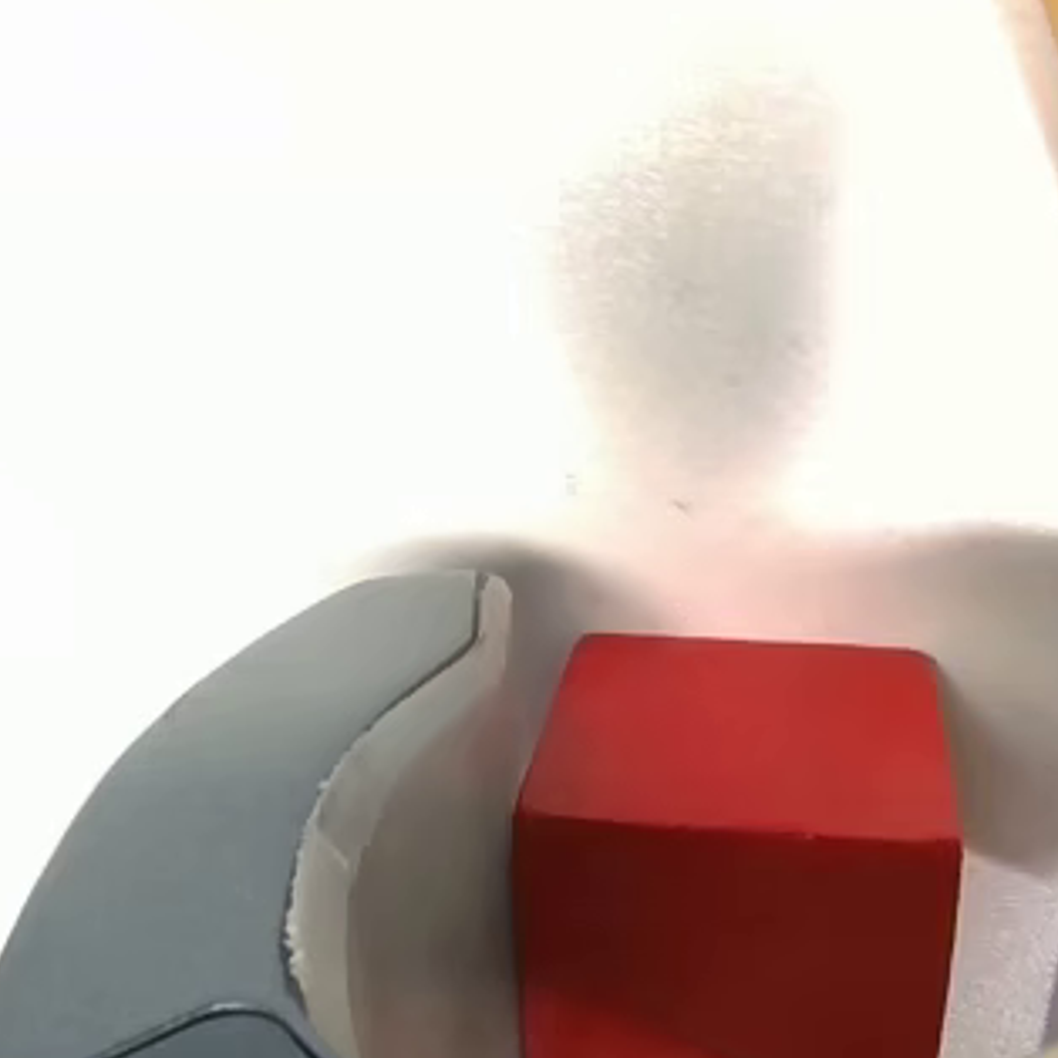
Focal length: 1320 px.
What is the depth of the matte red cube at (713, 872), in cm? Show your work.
True span ≈ 3.9 cm
Opposite edges: (513, 872), (961, 872)
Span in the image = 961 − 513 = 448 px
Depth = focal length × true span ÷ span in the image = 1320 × 3.9 ÷ 448 = 11.5 cm
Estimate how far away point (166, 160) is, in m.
0.14
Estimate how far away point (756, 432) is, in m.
0.14
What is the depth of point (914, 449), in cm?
13.8
